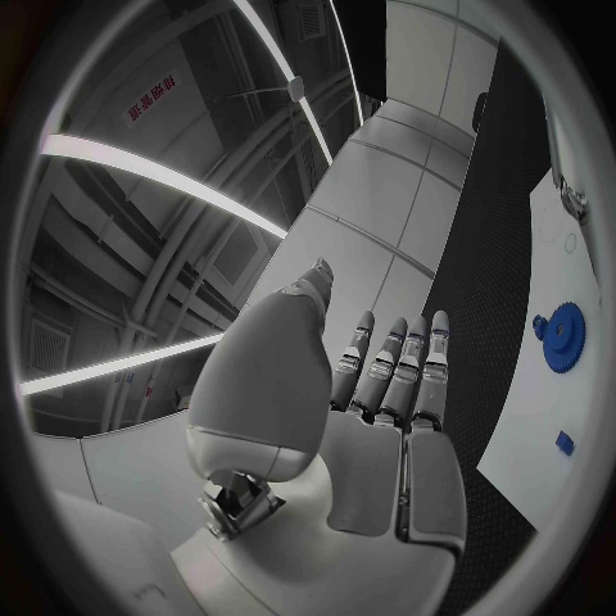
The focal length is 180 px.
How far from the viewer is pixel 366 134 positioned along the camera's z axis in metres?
1.571

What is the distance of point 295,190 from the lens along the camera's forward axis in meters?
2.880

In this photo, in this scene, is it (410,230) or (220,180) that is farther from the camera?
(220,180)

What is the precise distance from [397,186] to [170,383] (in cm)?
399.0

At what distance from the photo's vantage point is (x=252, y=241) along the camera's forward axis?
2951 millimetres

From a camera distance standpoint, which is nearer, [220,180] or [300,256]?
[300,256]

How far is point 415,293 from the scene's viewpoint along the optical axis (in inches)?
41.59

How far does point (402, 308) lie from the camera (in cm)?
105.3

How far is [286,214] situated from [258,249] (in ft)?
2.933

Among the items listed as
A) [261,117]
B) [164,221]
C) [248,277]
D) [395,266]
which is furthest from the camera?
[248,277]

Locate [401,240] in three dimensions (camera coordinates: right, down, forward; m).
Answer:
(0.667, -0.403, 1.170)

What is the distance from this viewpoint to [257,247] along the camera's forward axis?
304.8cm

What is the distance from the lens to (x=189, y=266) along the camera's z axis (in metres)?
2.081

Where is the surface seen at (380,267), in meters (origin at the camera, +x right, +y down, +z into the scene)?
(0.481, -0.226, 1.156)

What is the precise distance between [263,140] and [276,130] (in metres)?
0.267

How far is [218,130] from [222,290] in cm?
209.2

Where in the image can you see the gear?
(564, 336)

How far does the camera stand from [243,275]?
124.52 inches
